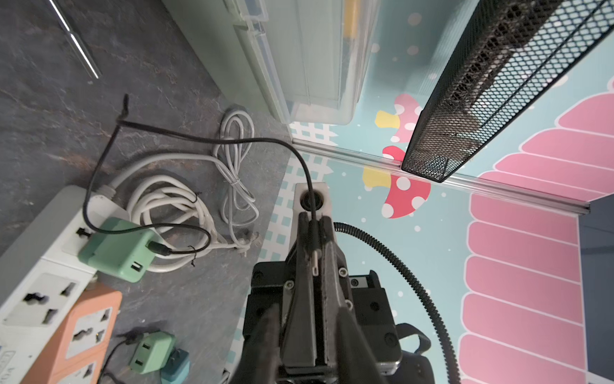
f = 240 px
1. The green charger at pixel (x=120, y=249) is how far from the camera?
roughly 19.5 centimeters
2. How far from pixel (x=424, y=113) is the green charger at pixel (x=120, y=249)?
roughly 47.3 centimeters
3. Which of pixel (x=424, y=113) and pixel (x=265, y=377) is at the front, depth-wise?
pixel (x=265, y=377)
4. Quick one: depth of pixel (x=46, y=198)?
roughly 18.9 centimeters
